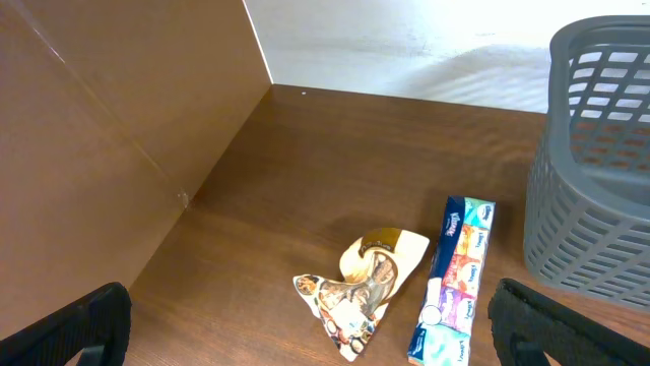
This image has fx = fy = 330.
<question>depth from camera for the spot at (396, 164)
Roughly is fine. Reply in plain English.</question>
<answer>The camera sees the spot at (396, 164) at a depth of 68 cm.</answer>
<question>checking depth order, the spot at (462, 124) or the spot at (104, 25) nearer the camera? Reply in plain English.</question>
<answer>Between the spot at (462, 124) and the spot at (104, 25), the one more in the foreground is the spot at (104, 25).</answer>
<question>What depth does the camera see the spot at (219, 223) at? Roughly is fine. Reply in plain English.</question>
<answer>The spot at (219, 223) sits 68 cm from the camera.</answer>
